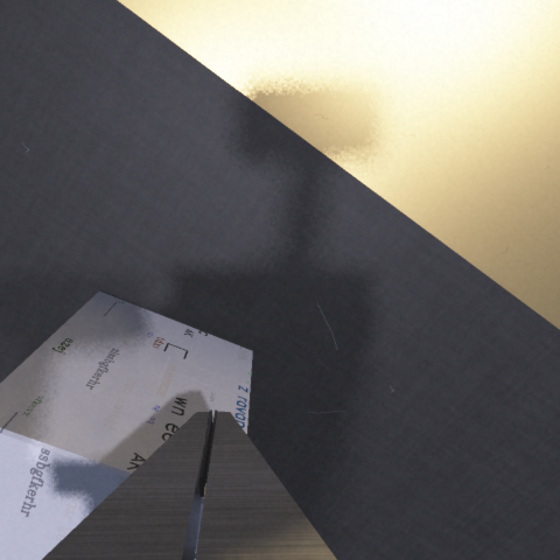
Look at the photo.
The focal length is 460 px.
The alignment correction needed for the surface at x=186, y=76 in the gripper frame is one inch left and four inches up.
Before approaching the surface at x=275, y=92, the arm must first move one inch right and three inches up.
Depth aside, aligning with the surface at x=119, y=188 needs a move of two inches left and two inches up.
